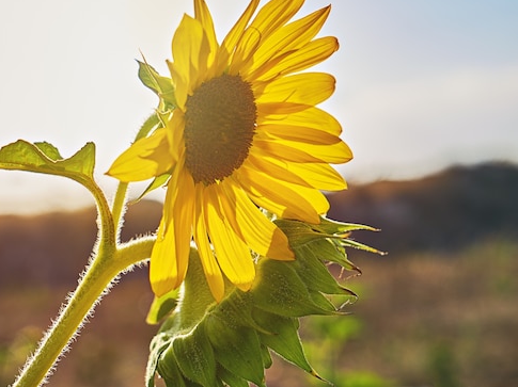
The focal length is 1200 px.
Measure the width of the green sepal seen at (285, 291) from the image. A rough figure will do.
0.02 metres

Let me know the depth of the yellow petal seen at (173, 235). A rough figure will do.
0.49 metres

Does the drooping petal seen at (143, 159) measure wider than 0.03 metres across?
no

